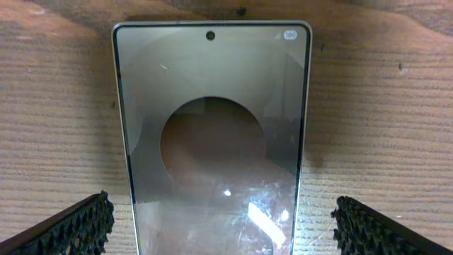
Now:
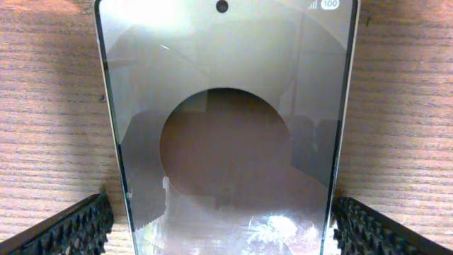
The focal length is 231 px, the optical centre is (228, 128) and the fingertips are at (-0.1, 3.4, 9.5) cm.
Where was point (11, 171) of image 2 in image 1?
[32, 166]
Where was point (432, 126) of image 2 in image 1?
[377, 128]
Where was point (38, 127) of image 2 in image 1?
[58, 128]
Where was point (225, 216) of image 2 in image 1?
[213, 202]
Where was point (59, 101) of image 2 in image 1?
[78, 107]
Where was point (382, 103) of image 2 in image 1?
[337, 110]
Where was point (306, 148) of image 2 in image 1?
[277, 145]
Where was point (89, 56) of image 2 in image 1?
[105, 71]
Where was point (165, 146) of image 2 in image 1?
[165, 143]
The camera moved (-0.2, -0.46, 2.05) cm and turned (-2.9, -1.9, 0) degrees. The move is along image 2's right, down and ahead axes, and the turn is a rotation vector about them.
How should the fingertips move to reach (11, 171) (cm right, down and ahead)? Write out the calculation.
Match in image 1: (32, 166)
Lens distortion: small
Corrected for the turn = (32, 166) rotated by (2.9, 1.9, 0) degrees = (46, 153)
Disparity in x = 46 - 11 = 35 px
Pixels from centre = 46 - 228 = -182 px
Depth = (focal length * move right - pixels from centre * move ahead) / disparity = (231 * (-0.2) - (-182) * 2.05) / 35 = (-46.2 - (-373.1)) / 35 = 326.9 / 35 = 9.3 cm
Right of the camera = (x - centre x) * depth / focal length = (11 - 228) * 9.3 / 231 = -8.7 cm
Down from the camera = (y - centre y) * depth / focal length = (171 - 128) * 9.3 / 231 = 1.7 cm
From the fingertips = (right, down, depth) - fingertips = (-8.7, 1.7, 9.3) - (-0.1, 3.4, 9.5) = (-8.6, -1.7, -0.2) cm
Between the fingers? no
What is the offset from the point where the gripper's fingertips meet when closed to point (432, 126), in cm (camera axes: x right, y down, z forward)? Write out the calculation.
Match in image 1: (377, 128)
Lens distortion: small
Corrected for the turn = (377, 128) rotated by (2.9, 1.9, 0) degrees = (388, 116)
Disparity in x = 388 - 432 = -44 px
Pixels from centre = 388 - 228 = 160 px
Depth = (focal length * move right - pixels from centre * move ahead) / disparity = (231 * (-0.2) - 160 * 2.05) / (-44) = (-46.2 - 328) / (-44) = -374.2 / (-44) = 8.5 cm
Right of the camera = (x - centre x) * depth / focal length = (432 - 228) * 8.5 / 231 = 7.5 cm
Down from the camera = (y - centre y) * depth / focal length = (126 - 128) * 8.5 / 231 = -0.1 cm
From the fingertips = (right, down, depth) - fingertips = (7.5, -0.1, 8.5) - (-0.1, 3.4, 9.5) = (7.6, -3.5, -1.0) cm
Between the fingers? no
